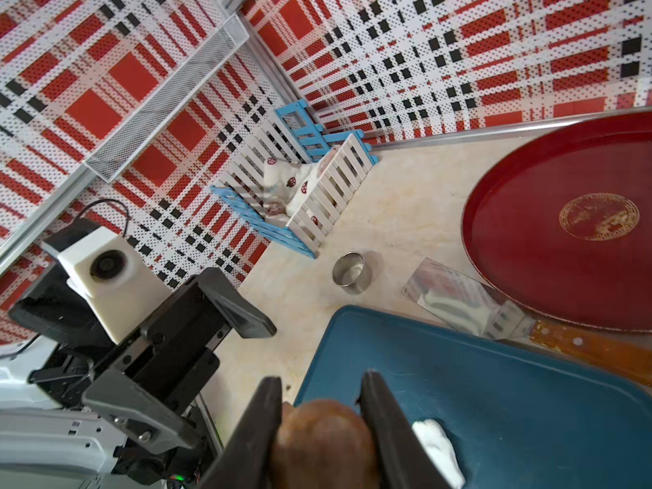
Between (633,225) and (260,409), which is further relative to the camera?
(633,225)

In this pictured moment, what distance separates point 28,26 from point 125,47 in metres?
0.148

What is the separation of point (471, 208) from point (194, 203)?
2.123ft

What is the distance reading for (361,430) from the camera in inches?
2.81

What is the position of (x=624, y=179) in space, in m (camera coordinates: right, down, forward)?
(0.377, -0.076, 0.356)

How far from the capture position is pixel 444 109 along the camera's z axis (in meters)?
0.621

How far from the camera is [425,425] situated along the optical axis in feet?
1.066

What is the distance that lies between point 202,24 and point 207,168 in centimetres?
32.0

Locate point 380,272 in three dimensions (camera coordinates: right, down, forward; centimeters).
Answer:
(9.9, 4.7, 50.7)

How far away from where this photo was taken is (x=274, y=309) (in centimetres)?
62.6

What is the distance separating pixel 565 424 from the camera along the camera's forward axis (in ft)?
0.877

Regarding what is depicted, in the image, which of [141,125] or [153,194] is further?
[153,194]

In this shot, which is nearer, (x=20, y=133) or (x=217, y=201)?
(x=20, y=133)

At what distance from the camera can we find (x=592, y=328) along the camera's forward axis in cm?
28.5

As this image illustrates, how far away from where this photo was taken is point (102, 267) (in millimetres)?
173

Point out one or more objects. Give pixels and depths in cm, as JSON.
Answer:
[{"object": "blue cutting mat", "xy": [517, 402], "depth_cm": 29.5}, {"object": "red round tray", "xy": [517, 274], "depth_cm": 36.7}, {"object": "wooden handle", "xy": [323, 441], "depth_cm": 6.8}, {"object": "beige tabletop", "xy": [389, 202], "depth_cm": 60.2}]

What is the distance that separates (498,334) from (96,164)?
77.1cm

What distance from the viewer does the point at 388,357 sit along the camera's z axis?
403 mm
